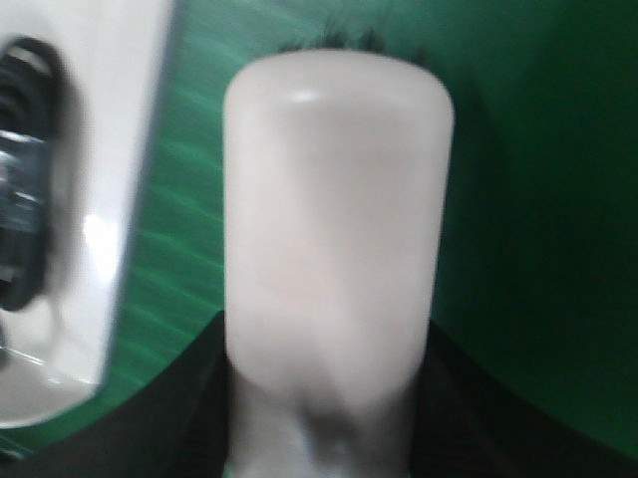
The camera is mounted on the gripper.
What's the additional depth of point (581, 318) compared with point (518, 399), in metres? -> 0.102 metres.
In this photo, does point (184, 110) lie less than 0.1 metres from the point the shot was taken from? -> No.
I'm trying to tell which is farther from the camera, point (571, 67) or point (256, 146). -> Point (571, 67).
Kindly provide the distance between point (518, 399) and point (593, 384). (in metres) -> 0.136 metres.
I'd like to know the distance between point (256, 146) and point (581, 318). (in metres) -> 0.154 metres.
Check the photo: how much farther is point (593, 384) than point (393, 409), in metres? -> 0.092 metres.
